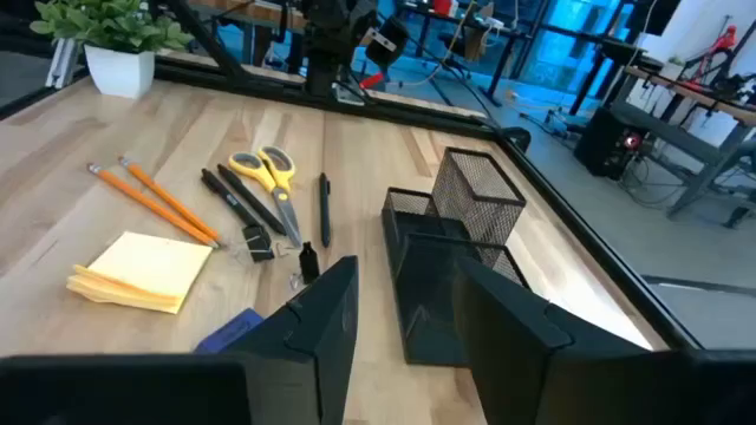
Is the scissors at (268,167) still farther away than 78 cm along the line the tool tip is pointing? no
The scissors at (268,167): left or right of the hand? left
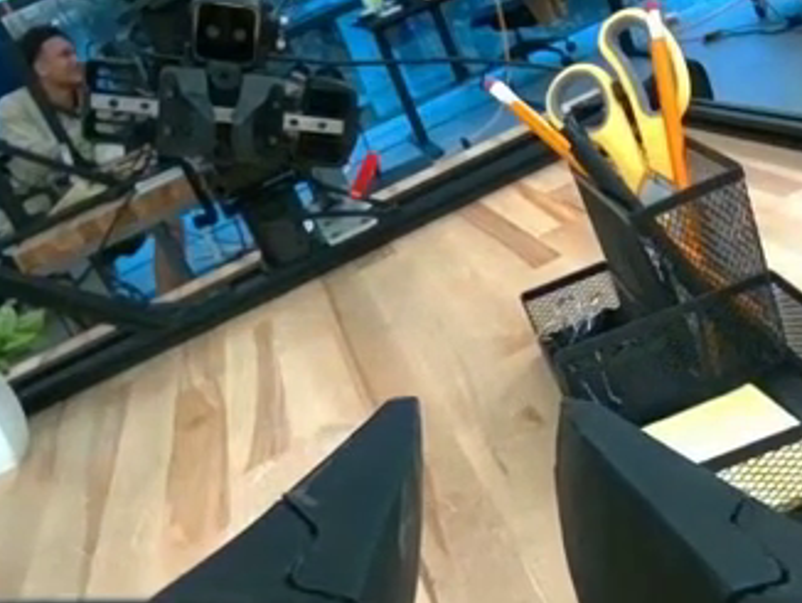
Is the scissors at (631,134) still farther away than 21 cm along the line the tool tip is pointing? yes
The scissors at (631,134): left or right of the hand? right
